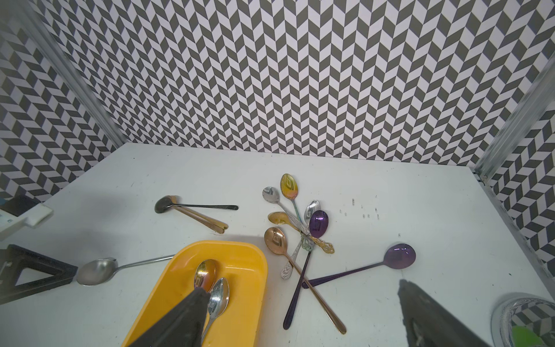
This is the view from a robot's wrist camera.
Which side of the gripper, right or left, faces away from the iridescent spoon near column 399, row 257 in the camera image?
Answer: Left
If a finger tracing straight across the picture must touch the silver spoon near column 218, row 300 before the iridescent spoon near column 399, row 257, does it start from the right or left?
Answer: Left
